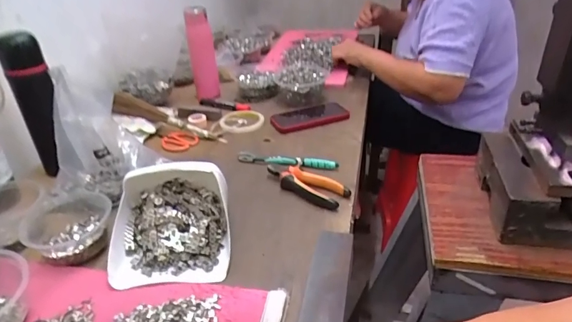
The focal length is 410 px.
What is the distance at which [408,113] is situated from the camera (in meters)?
1.170

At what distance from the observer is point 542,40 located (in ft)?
6.290

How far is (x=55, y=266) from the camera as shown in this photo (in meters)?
0.534

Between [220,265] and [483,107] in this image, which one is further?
[483,107]

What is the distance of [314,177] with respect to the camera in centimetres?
67.8

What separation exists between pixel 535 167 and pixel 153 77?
2.605 feet

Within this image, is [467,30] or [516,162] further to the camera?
[467,30]

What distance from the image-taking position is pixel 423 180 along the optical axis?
0.759m

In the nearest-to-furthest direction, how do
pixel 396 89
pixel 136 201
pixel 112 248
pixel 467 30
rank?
pixel 112 248
pixel 136 201
pixel 467 30
pixel 396 89

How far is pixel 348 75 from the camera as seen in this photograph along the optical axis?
112.9 cm

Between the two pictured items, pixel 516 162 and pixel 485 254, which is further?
pixel 516 162

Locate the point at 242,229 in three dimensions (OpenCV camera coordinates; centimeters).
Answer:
(-6.3, 10.0, 59.3)

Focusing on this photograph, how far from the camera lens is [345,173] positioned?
704 mm

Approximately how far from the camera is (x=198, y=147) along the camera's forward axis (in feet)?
2.710

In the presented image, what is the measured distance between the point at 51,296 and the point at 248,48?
0.900m

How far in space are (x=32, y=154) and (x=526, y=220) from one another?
2.657 ft

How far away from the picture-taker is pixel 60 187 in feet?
2.199

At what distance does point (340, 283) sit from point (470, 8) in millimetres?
834

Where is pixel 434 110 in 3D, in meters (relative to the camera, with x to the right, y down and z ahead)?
(0.397, -0.136, 1.095)

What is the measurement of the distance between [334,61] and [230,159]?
1.831 ft

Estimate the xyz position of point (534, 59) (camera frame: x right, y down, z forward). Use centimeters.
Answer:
(115.9, -47.4, 191.3)

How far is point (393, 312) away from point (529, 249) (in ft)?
1.921

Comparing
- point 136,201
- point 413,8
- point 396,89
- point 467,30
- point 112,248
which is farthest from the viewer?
point 413,8
